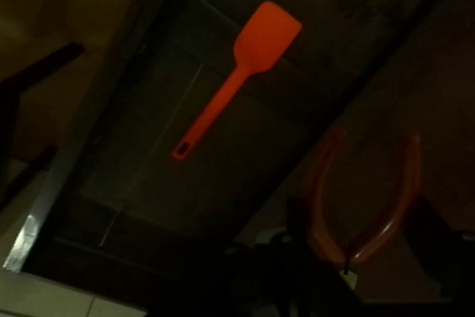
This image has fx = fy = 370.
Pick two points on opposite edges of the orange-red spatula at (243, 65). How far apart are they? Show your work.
Physical size ≈ 26.1 cm
Edge pixels: (175, 158), (284, 11)
Size in pixels = √((284 − 175)² + (158 − 11)²) = 183 px
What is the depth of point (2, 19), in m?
1.07
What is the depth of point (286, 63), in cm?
49.3
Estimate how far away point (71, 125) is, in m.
0.42
